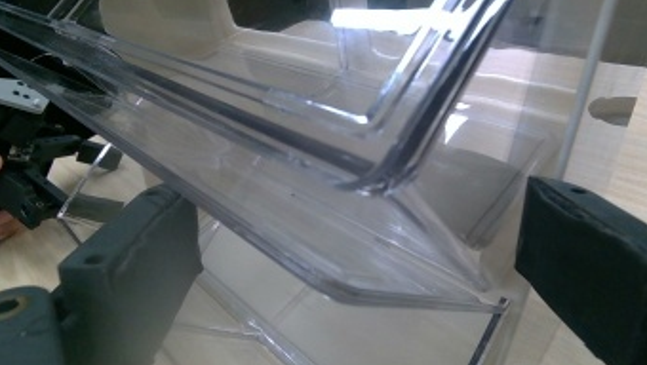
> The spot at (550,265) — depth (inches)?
~3.5 inches
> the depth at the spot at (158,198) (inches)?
~3.3 inches
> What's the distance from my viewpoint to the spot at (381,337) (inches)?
~9.8 inches
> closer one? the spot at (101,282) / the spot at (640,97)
the spot at (101,282)
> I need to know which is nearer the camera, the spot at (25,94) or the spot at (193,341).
the spot at (193,341)
